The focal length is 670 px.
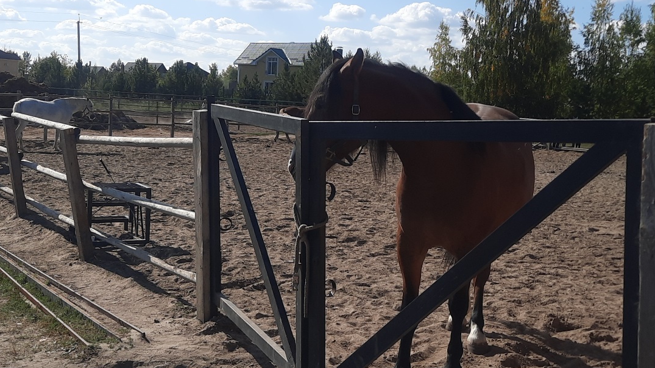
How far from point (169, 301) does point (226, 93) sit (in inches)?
1860

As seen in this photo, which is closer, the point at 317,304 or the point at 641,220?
the point at 641,220

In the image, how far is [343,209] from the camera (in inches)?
353

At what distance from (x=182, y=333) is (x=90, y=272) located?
75.4 inches

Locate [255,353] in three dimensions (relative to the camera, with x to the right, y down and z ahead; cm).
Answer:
(-43, 101, 399)

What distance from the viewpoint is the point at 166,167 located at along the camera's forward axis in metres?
13.1

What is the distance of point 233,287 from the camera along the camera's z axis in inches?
204

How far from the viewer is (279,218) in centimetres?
780

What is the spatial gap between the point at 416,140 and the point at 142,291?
11.0ft

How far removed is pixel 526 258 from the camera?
628 cm

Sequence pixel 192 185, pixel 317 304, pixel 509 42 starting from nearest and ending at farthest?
pixel 317 304
pixel 192 185
pixel 509 42

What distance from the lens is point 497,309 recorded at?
15.7 feet

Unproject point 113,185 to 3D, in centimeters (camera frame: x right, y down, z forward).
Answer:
(-223, 2, 702)

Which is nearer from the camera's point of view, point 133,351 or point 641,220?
point 641,220

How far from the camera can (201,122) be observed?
4.36 meters

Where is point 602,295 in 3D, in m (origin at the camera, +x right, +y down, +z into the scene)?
(2.11, 0.86, 5.09)

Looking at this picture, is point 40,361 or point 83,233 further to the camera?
point 83,233

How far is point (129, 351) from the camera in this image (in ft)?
12.9

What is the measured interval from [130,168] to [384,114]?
1020cm

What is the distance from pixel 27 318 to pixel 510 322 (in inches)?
130

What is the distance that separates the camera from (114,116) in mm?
27128

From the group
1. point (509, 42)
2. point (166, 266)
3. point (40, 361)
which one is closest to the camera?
point (40, 361)

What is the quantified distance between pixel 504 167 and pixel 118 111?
2547cm
